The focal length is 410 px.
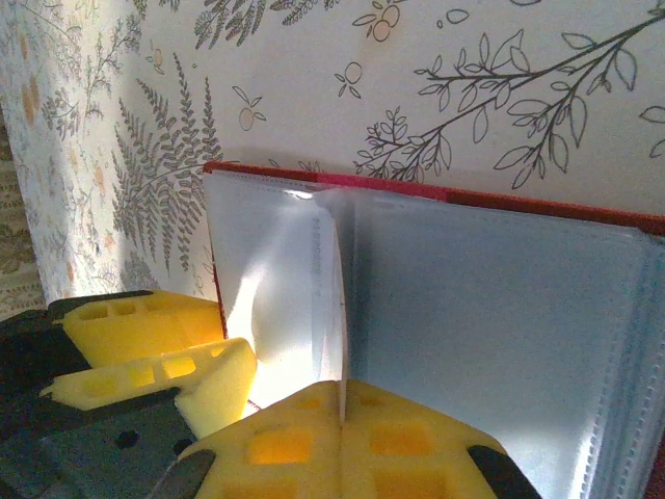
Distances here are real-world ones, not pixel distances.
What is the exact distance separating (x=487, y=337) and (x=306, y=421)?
0.042m

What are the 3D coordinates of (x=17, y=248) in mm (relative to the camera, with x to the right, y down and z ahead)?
(-443, 0, 557)

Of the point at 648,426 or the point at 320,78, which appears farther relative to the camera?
the point at 320,78

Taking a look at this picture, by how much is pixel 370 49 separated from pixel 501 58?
35 mm

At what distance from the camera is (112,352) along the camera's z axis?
0.522 feet

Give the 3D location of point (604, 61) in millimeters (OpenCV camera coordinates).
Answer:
(47, -33, 70)

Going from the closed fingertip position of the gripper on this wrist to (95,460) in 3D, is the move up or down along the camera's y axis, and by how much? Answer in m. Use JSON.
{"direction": "down", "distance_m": 0.022}

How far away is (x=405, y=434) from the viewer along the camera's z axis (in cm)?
7.1

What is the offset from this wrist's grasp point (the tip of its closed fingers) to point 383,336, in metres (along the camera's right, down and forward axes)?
(0.012, -0.012, 0.015)

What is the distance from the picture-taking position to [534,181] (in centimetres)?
8.2

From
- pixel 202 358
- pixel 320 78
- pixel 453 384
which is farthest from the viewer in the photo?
pixel 202 358

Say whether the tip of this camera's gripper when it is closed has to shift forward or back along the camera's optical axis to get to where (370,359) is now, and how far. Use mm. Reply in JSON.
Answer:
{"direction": "forward", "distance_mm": 20}

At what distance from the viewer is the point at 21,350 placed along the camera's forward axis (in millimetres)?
143

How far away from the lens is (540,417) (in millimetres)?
83

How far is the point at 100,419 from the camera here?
0.356 ft

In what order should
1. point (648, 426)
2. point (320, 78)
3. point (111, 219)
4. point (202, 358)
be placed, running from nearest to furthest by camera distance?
point (648, 426)
point (320, 78)
point (202, 358)
point (111, 219)

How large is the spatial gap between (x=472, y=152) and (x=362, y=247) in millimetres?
36

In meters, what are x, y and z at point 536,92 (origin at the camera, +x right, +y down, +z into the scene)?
(0.039, -0.031, 0.078)

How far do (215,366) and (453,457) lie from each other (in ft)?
0.314

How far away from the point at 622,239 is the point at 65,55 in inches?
13.32

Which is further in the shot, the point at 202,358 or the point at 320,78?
the point at 202,358

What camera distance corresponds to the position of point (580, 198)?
7.7 centimetres

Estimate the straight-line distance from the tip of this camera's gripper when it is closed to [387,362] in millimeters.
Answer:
22

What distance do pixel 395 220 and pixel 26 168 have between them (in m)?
0.508

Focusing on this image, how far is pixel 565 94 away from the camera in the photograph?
7.5 centimetres

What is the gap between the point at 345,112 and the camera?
0.369 ft

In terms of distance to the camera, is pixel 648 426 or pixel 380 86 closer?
pixel 648 426
